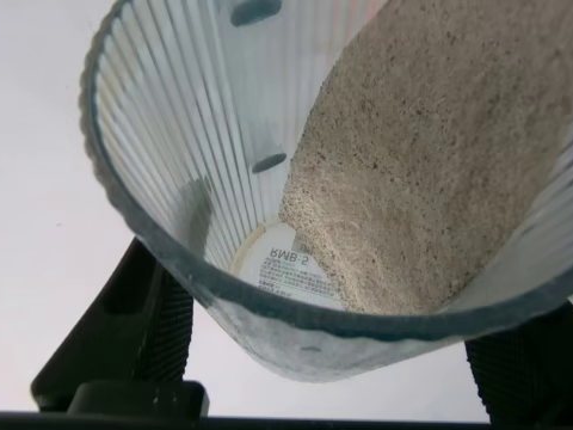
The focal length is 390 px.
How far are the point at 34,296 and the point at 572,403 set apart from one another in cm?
47.1

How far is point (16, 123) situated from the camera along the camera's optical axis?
33.3 cm

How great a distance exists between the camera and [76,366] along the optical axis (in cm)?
6.8

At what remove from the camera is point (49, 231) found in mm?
380

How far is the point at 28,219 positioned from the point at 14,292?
0.09m

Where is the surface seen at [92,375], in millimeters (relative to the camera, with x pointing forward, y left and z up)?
(67, 34, -28)

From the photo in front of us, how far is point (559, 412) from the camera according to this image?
0.224 ft

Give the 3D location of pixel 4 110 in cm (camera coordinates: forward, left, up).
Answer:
(32.7, 24.2, 8.9)

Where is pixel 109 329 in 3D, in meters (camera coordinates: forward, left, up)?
(0.074, 0.034, -0.022)

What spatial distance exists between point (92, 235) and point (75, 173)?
0.07m

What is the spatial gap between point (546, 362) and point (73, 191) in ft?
1.28

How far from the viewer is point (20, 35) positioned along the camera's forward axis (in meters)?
0.30

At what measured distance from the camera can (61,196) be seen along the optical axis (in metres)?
0.37

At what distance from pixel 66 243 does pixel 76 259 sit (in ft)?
0.07

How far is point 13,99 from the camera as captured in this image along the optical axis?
32.4 centimetres

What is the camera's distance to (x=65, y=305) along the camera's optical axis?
42.0 cm

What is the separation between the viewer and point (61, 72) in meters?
0.32

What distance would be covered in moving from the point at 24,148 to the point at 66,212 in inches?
2.66
